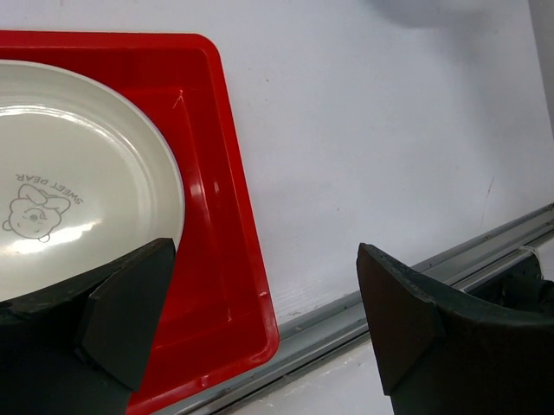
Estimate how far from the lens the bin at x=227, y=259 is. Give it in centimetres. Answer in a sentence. The bin at x=227, y=259 appears at a camera distance of 34.3 cm.
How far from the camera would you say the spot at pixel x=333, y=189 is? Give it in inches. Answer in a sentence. The z-distance from the camera to the spot at pixel x=333, y=189 is 16.9 in.
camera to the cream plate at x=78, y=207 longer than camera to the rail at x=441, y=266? no
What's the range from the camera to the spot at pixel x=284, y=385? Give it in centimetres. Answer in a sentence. In this image, the depth of the spot at pixel x=284, y=385 is roughly 38.7 cm.
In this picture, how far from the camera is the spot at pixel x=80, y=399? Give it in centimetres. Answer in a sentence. From where the picture was taken, the spot at pixel x=80, y=399 is about 8.4 cm away.
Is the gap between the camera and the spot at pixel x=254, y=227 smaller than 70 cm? yes
